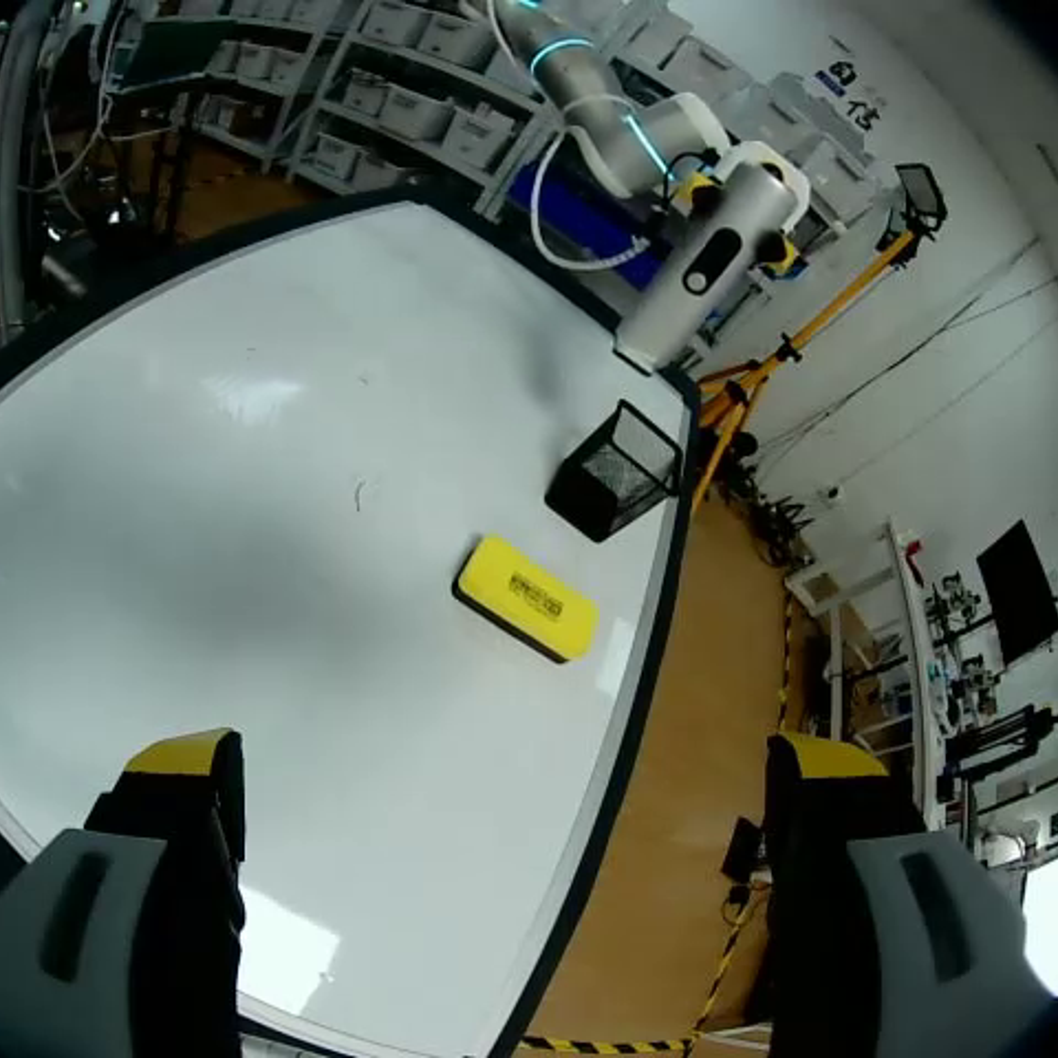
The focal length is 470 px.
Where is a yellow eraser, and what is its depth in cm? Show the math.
Pixel: (505, 585)
Endpoints: (467, 560), (589, 643)
Size in the image = √((589 - 467)² + (643 - 560)²) = 148 px
Actual size ≈ 11.1 cm
Depth = focal length · actual size / size in the image = 470 · 11.1 / 148 = 35.2 cm
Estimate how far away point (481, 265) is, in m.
0.601
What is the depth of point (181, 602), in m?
0.232
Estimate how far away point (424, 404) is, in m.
0.409
